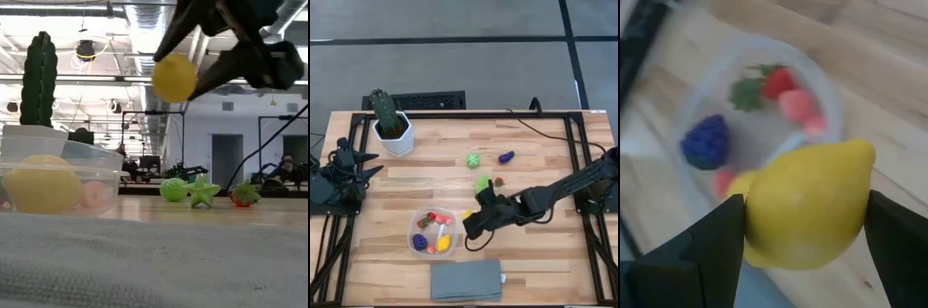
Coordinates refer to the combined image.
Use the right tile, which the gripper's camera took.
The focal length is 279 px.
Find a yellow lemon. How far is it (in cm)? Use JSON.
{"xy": [807, 205], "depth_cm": 8.7}
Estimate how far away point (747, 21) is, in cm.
33.1
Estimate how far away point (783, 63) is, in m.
0.291
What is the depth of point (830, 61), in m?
0.262
